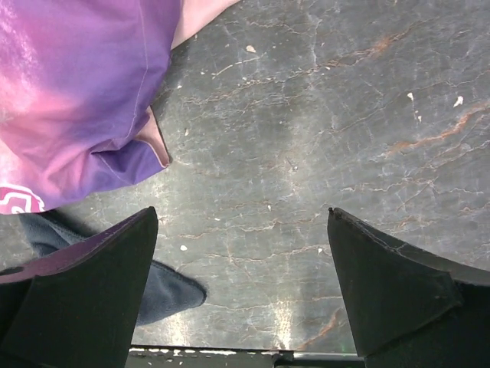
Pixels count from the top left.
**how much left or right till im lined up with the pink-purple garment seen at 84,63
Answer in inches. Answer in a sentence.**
The side-to-side move that centers the gripper on the pink-purple garment seen at 84,63 is 5.2 in left.

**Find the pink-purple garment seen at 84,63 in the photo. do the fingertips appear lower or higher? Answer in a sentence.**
The fingertips are lower in the photo.

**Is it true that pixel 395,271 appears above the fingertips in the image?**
No.

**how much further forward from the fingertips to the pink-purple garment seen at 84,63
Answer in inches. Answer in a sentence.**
In the gripper's forward direction, the gap from the tips to the pink-purple garment seen at 84,63 measures 6.1 in.

